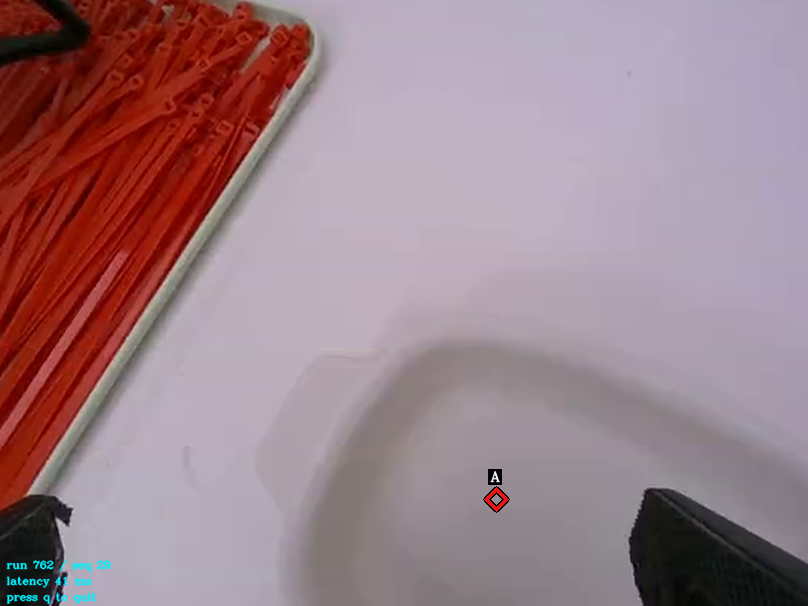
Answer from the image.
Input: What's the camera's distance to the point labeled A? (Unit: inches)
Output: 9.4 inches
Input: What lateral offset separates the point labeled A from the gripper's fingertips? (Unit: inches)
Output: right: 2.3 inches
